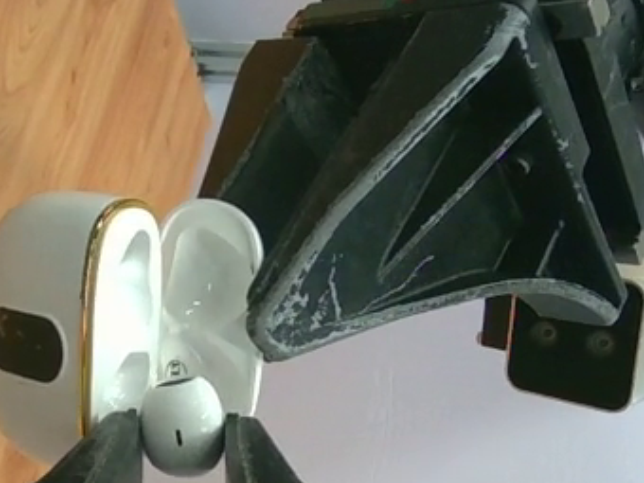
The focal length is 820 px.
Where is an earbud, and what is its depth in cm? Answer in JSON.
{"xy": [182, 411], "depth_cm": 14.6}
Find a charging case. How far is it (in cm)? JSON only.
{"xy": [110, 288], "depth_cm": 14.2}
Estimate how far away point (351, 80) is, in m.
0.19
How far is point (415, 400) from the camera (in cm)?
71.3
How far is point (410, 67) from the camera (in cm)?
16.2
